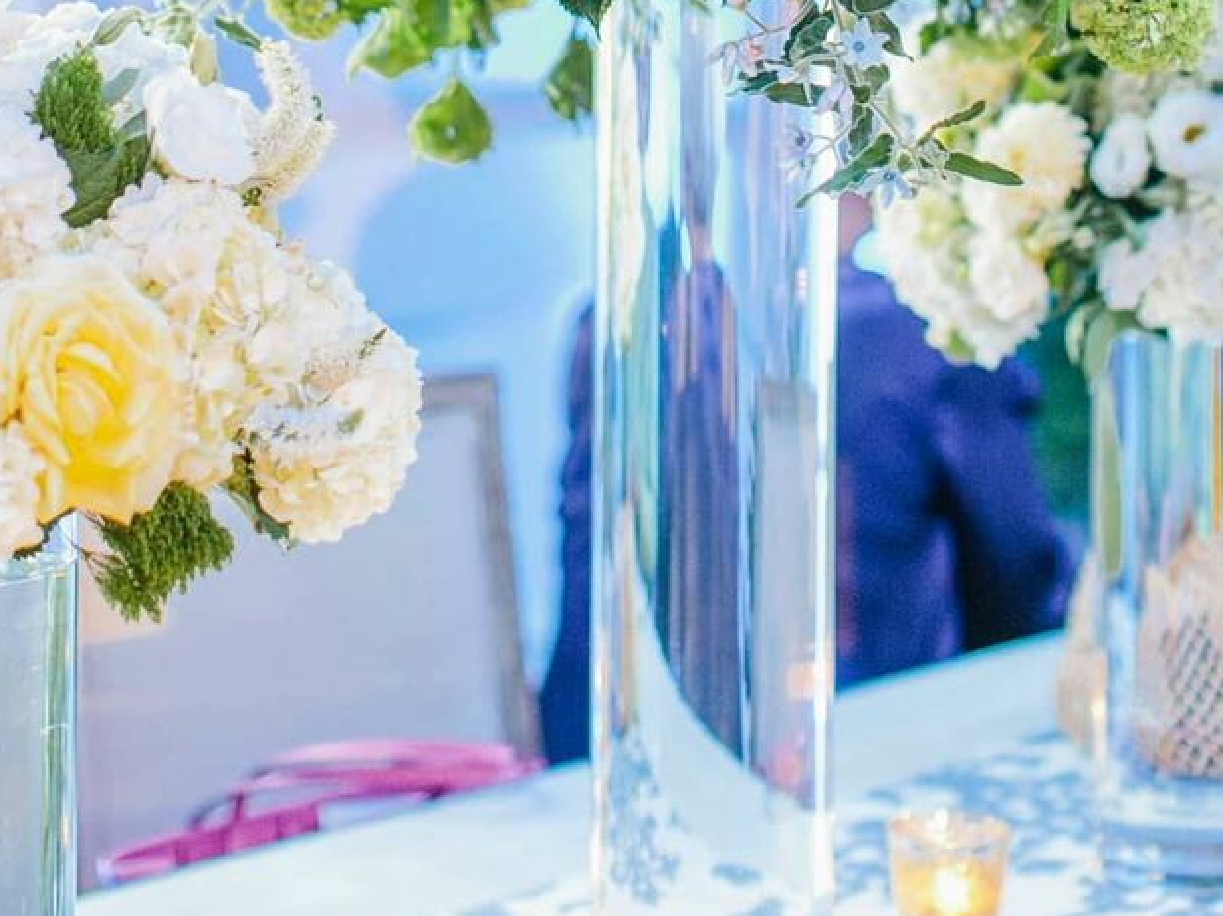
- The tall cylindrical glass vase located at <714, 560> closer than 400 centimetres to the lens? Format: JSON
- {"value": true}
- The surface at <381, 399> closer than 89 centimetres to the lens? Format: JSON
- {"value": false}
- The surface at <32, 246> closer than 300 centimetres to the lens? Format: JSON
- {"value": true}
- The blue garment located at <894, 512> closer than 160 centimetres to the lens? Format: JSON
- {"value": false}
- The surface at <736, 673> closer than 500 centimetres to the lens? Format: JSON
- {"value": true}
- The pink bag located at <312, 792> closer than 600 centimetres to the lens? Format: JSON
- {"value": true}
